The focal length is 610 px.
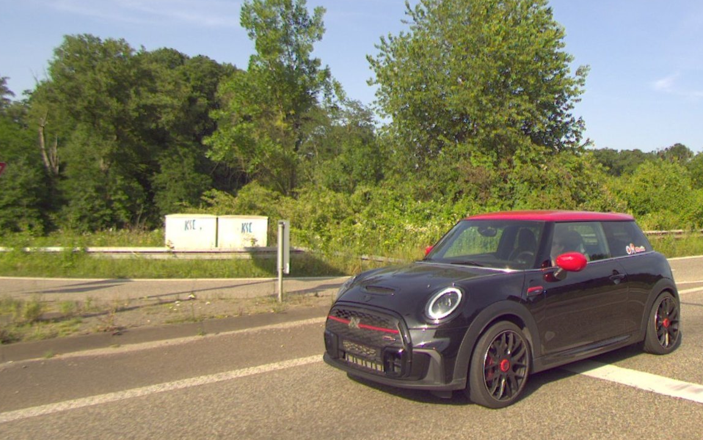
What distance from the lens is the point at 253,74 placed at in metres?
21.3

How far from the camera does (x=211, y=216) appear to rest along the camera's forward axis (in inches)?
698

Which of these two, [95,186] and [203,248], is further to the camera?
[95,186]

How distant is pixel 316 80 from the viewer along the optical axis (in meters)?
22.7

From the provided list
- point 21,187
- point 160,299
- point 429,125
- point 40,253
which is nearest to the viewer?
point 160,299

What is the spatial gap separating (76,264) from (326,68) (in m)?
11.7

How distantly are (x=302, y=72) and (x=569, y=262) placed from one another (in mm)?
18194

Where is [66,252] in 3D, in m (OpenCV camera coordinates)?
(-7.33, 0.79, 16.59)

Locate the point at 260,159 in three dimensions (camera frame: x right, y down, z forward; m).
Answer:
(-3.06, -2.00, 21.09)

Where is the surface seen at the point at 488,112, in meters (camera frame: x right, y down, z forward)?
(4.81, -3.61, 20.80)

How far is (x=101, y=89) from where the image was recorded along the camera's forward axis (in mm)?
82109

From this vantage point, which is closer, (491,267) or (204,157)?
(491,267)

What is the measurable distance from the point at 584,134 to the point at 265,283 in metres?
17.0

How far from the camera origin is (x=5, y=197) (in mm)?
79442

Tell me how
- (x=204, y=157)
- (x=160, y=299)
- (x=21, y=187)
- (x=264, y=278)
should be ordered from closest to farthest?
1. (x=160, y=299)
2. (x=264, y=278)
3. (x=204, y=157)
4. (x=21, y=187)

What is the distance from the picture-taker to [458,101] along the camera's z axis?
21.0m

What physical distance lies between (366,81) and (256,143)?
562 cm

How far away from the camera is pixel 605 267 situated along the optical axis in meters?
5.22

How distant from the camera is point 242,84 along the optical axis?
20850 mm

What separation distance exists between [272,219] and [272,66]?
5698 millimetres

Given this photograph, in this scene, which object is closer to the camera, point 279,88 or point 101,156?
point 279,88

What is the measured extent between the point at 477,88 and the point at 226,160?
8885 millimetres

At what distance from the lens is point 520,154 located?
21.2 metres
